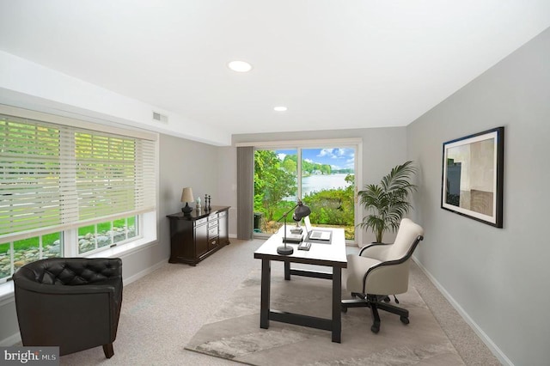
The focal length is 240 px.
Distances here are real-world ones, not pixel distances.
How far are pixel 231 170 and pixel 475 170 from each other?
168 inches

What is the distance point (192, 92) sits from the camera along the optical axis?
8.41ft

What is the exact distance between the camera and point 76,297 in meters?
1.74

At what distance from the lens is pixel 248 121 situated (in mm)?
4047

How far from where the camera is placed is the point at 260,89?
8.14 feet

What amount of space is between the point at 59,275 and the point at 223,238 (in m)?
2.87

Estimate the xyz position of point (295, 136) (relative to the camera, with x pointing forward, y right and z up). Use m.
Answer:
(5.00, 0.42, 0.96)

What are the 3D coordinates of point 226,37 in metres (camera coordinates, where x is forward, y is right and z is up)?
(1.50, -0.30, 0.90)

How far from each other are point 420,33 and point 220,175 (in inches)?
182

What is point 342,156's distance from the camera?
4957mm

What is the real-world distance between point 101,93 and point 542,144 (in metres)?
3.56

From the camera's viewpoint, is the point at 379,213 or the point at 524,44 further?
the point at 379,213

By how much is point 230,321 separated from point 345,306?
118cm

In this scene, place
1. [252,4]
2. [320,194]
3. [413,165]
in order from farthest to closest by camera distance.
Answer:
[320,194], [413,165], [252,4]

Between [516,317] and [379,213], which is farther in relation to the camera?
[379,213]

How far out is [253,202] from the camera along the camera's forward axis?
5.41m

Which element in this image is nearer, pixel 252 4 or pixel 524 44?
pixel 252 4

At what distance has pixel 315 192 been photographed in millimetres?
5137

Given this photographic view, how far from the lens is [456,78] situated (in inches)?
87.9

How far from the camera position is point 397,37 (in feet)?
4.94

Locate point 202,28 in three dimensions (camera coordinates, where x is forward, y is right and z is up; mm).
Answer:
(1419, -424, 901)

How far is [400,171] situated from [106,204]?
14.4 feet

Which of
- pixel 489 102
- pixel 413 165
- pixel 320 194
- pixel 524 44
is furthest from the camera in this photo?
pixel 320 194
